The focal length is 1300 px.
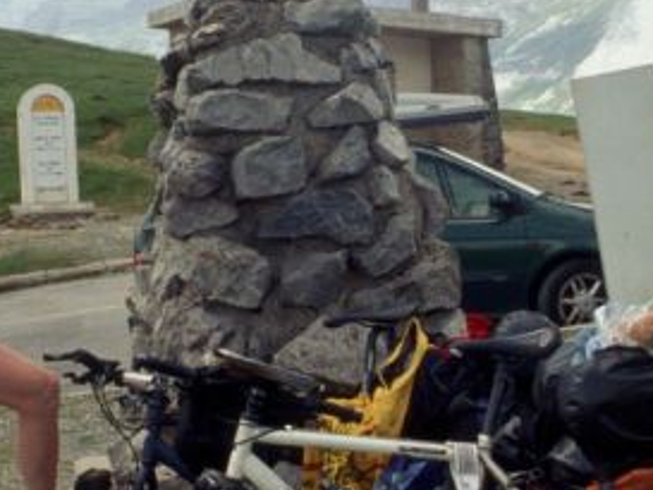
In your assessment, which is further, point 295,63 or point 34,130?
point 34,130

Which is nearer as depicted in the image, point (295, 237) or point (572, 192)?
point (295, 237)

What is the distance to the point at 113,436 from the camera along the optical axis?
813 cm

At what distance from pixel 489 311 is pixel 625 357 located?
7825mm

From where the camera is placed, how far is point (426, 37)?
84.5ft

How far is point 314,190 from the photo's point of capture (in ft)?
18.2

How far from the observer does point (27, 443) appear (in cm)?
435

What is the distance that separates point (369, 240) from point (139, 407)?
1690 mm

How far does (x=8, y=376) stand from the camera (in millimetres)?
4257

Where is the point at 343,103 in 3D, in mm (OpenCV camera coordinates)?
(73, -597, 5550)

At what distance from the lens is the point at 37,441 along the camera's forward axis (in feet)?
14.2

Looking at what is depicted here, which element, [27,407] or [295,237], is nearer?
[27,407]

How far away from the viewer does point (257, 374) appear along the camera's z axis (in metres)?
3.66

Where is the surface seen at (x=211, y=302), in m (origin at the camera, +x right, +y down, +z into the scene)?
(-0.49, 0.24, 5.55)

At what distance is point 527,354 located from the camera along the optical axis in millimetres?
3864

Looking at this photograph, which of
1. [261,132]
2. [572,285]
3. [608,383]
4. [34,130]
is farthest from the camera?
[34,130]

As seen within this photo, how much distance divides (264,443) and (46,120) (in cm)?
2006

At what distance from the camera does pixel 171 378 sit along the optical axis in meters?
3.86

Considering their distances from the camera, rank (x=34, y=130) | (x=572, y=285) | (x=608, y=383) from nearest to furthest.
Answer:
(x=608, y=383), (x=572, y=285), (x=34, y=130)

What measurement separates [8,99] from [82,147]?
195 inches

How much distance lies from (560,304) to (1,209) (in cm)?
1505

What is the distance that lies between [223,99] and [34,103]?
18035 mm

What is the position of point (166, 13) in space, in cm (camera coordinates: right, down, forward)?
(-235, -341, 1938)
